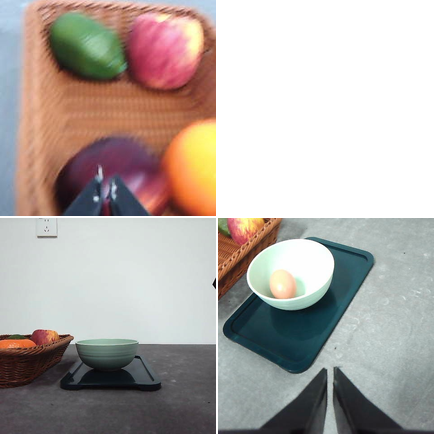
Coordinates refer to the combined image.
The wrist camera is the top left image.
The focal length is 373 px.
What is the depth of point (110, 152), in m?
0.220
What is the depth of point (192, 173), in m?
0.229
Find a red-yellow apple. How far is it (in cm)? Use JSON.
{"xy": [166, 49], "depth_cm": 33.5}
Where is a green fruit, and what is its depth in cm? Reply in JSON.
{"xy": [88, 46], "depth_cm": 34.5}
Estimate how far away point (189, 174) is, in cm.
23.0
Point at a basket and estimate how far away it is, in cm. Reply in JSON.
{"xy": [49, 123], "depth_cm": 27.2}
